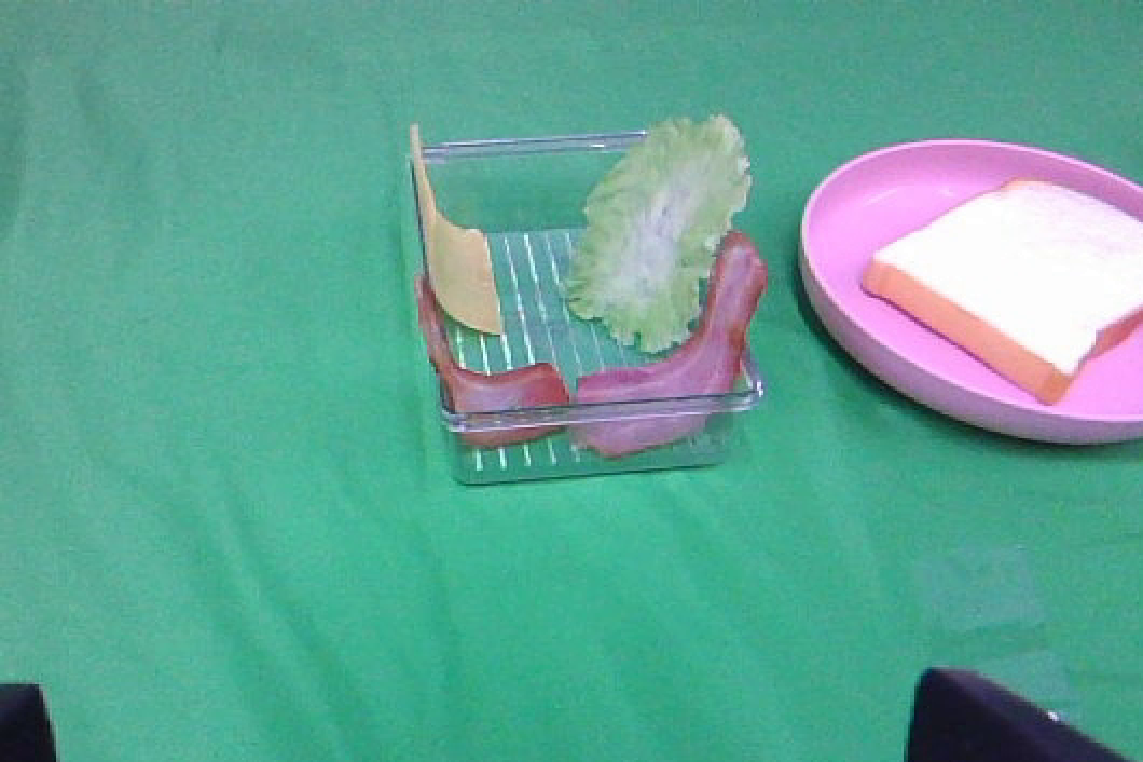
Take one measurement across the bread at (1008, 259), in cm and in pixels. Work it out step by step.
True span ≈ 10.3 cm
Endpoints: (941, 217), (1127, 334)
Apparent span = sqrt((1127 - 941)^2 + (334 - 217)^2) = 220 px
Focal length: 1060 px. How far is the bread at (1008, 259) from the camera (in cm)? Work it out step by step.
Depth = focal length * true span / apparent span = 1060 * 10.3 / 220 = 49.6 cm
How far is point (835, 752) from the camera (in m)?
0.388
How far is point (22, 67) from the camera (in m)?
0.667
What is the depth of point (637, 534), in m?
0.449
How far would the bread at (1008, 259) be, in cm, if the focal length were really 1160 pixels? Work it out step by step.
Depth = focal length * true span / apparent span = 1160 * 10.3 / 220 = 54.3 cm
